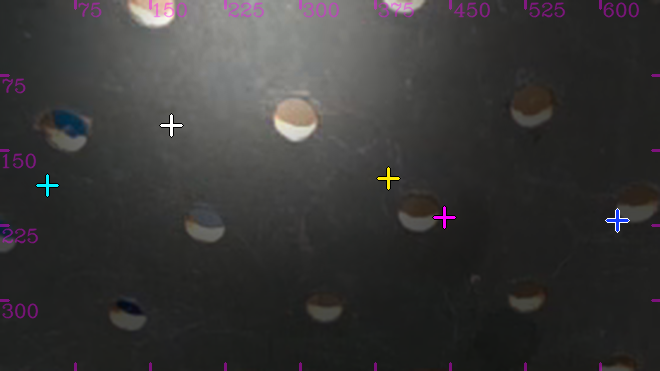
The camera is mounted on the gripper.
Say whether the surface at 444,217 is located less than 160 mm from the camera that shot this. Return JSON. {"value": true}
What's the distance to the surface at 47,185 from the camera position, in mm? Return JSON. {"value_mm": 101}
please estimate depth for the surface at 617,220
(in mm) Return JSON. {"value_mm": 94}
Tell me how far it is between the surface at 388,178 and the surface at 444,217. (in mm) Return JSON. {"value_mm": 9}
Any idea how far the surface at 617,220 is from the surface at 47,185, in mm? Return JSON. {"value_mm": 71}
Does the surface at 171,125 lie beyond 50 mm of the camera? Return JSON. {"value": true}
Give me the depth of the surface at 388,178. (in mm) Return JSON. {"value_mm": 95}
